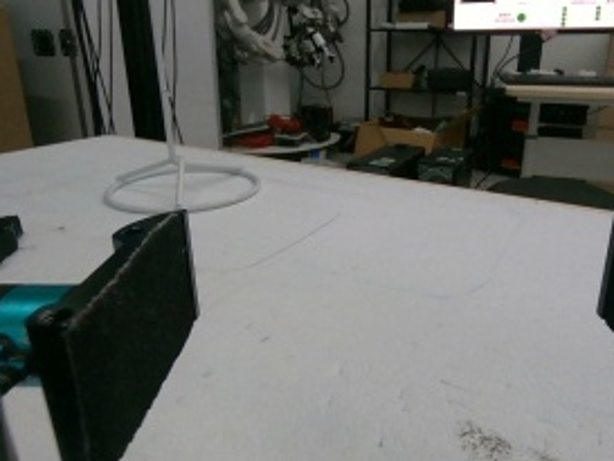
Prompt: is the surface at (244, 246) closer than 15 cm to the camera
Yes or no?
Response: No

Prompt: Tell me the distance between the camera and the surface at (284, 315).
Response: Roughly 25.4 cm.

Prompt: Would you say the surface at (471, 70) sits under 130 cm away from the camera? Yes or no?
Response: No

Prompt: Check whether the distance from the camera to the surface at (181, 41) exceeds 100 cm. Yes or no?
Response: Yes

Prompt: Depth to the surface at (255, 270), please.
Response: About 30.3 cm from the camera.

